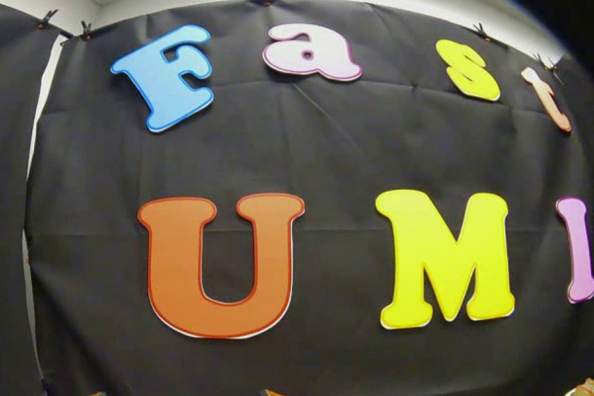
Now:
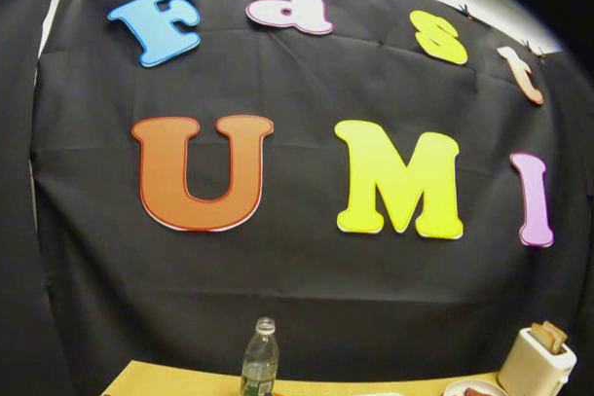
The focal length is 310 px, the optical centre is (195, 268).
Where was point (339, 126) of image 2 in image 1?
[380, 200]
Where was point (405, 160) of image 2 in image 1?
[455, 232]
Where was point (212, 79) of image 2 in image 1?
[229, 147]
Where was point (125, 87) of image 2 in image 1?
[130, 158]
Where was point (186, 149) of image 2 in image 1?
[201, 238]
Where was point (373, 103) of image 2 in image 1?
[416, 164]
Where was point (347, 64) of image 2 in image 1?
[381, 117]
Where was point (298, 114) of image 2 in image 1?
[331, 186]
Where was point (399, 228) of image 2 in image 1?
[449, 316]
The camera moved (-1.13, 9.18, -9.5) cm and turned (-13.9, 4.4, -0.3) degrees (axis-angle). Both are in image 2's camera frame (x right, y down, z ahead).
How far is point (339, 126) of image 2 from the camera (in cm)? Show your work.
In image 1: (380, 200)
Lens distortion: too large to triangulate
Estimated depth ≈ 53.5 cm
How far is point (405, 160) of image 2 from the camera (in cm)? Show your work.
In image 1: (455, 232)
Lens distortion: too large to triangulate
Estimated depth ≈ 51.8 cm
